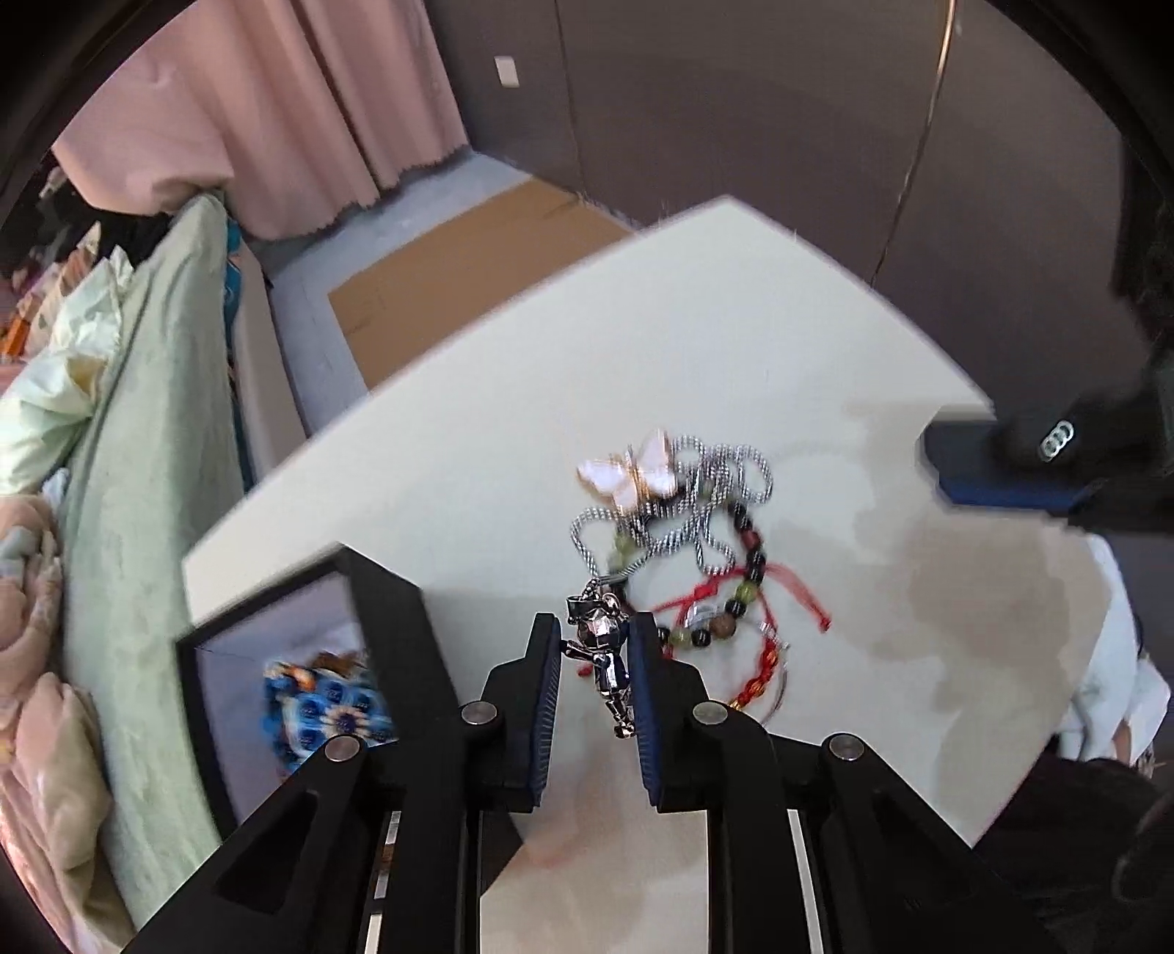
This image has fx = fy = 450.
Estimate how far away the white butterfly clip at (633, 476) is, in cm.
18.3
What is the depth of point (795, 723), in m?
0.14
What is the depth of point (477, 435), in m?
0.20
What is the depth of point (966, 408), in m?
0.17
